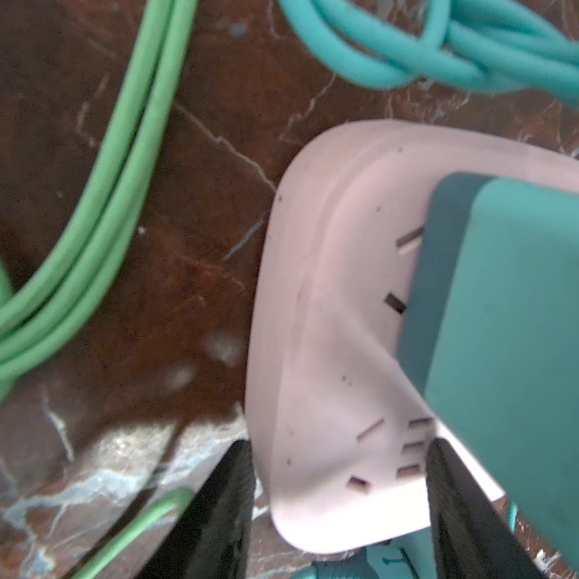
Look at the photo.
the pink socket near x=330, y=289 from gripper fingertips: 0.047 m
